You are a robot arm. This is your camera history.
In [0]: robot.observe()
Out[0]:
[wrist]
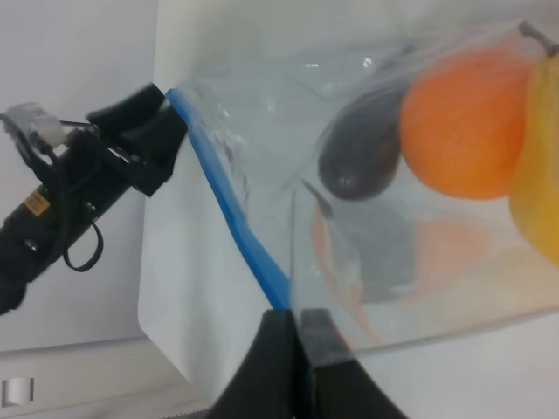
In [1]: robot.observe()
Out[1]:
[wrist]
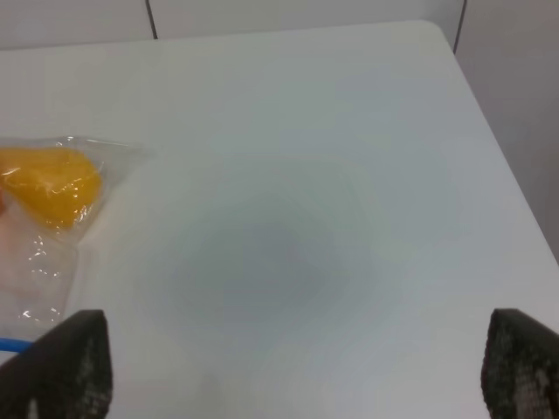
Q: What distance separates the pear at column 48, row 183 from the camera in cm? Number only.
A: 47.6
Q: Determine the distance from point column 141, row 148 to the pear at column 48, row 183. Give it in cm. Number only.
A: 10.4
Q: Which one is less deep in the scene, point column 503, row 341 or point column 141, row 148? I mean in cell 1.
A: point column 503, row 341
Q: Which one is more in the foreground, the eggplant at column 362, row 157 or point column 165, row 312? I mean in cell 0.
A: eggplant at column 362, row 157
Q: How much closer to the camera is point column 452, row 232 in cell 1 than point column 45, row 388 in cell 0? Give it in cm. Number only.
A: 105.9
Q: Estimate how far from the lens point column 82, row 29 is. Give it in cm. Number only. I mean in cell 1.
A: 69.7
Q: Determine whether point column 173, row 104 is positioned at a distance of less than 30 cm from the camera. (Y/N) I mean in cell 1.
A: N
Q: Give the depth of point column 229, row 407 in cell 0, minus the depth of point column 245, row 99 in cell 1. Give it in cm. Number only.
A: -52.0
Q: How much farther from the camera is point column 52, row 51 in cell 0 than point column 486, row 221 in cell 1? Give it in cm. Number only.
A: 38.1
